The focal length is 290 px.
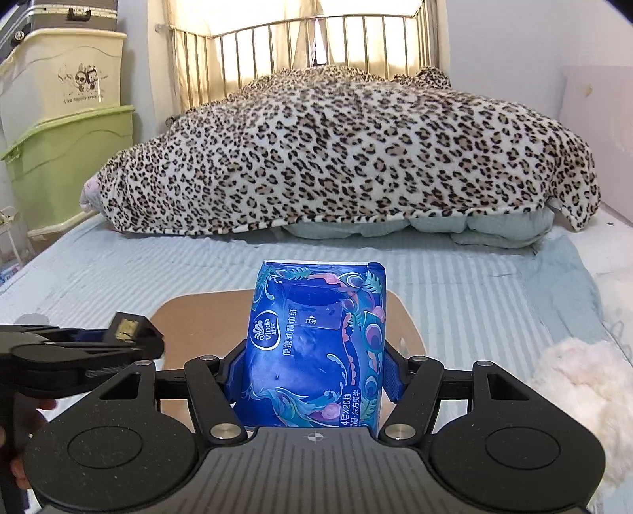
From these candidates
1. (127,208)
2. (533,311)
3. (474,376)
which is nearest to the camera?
(474,376)

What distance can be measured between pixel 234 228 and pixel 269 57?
1.54 m

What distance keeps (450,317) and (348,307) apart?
0.38 m

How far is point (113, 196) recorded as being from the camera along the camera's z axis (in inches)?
28.67

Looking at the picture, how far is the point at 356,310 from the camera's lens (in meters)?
0.12

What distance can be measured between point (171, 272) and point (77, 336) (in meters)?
0.46

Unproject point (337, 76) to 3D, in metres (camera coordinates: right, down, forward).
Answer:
(0.098, -0.925, 1.134)

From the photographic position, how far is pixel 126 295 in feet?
1.73

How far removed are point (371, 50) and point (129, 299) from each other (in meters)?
1.83

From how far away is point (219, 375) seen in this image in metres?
0.09

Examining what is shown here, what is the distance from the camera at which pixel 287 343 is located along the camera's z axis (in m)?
0.11

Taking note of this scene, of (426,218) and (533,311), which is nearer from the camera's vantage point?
(533,311)

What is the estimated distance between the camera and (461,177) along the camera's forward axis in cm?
52.6

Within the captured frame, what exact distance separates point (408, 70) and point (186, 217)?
1.59 meters

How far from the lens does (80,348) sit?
0.13 meters

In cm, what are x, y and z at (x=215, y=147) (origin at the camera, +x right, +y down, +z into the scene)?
(-24.8, -32.0, 65.0)

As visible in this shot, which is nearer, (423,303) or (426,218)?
(423,303)

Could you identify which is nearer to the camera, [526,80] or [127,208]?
[127,208]

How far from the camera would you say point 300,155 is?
580 mm

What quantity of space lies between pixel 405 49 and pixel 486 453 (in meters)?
2.00

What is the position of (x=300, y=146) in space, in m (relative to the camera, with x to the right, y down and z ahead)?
(-0.034, -0.272, 0.577)

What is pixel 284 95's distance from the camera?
0.64 meters

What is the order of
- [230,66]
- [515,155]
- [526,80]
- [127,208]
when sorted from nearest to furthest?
[515,155] → [127,208] → [526,80] → [230,66]
